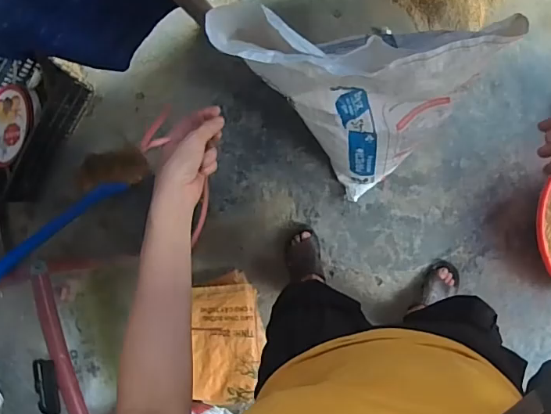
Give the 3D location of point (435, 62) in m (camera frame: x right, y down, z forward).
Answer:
(0.197, -0.188, 0.573)

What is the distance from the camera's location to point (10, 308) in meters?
0.851

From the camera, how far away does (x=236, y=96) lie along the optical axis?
4.517 ft

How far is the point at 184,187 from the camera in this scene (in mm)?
483

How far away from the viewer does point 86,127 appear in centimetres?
147.2

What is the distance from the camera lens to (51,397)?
808 millimetres

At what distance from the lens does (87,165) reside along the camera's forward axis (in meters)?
1.474

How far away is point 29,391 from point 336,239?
0.856 metres

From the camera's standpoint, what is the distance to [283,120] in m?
1.357

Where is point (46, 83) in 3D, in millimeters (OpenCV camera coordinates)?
(-724, -377, 1331)

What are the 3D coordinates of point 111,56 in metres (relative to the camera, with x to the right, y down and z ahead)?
(-0.468, -0.409, 1.234)

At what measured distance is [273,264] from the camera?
1330 millimetres

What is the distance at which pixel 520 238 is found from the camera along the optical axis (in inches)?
47.27
